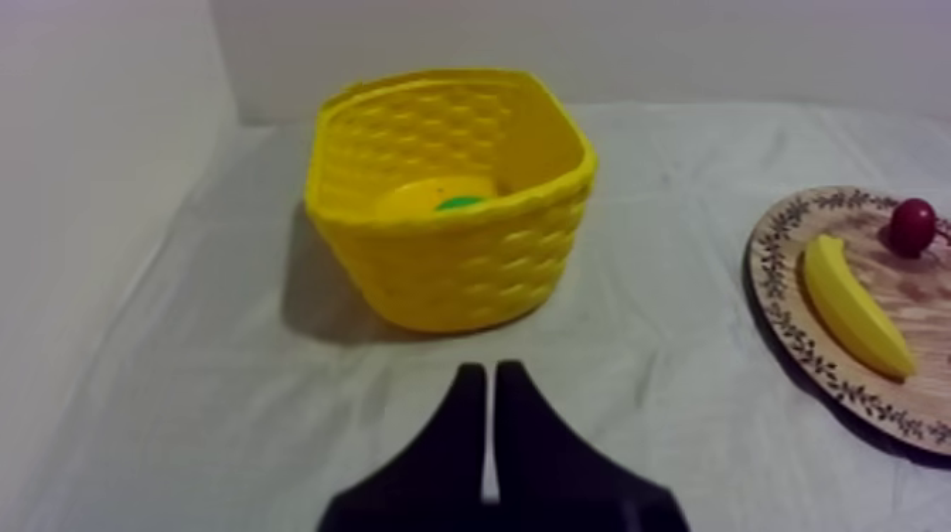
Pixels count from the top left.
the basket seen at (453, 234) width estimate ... 17.7 cm
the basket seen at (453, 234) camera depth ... 31.2 cm
